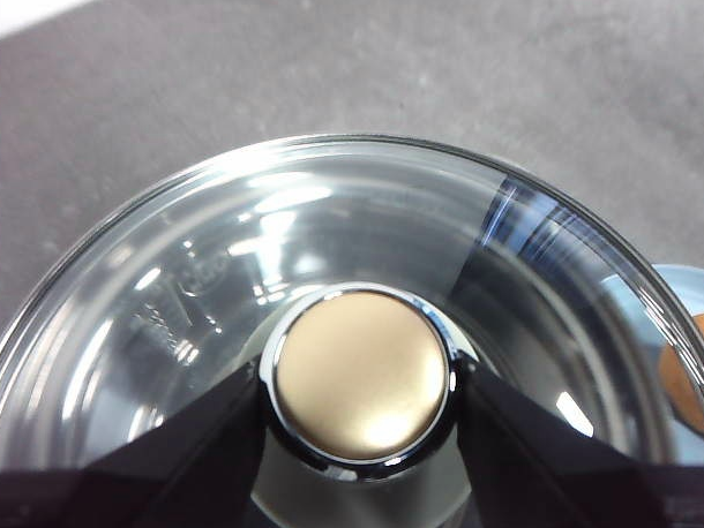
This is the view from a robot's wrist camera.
Q: Distance of the point at 74,300 from camera < 40 centimetres?
A: Yes
Q: Distance of the point at 39,46 from camera < 28 centimetres?
A: No
Q: Distance of the point at 208,84 from camera < 20 centimetres?
A: No
Q: Distance of the point at 392,383 from camera < 4 centimetres?
A: No
Q: Distance of the point at 576,352 from camera < 40 centimetres?
A: Yes
Q: Distance of the point at 560,299 from camera < 10 centimetres?
A: No
Q: what is distance between the point at 576,352 and the point at 560,299
Use centimeters.
A: 1.9
Q: How far is the point at 293,272 from where the picture was taken, in centimeters?
A: 20.6
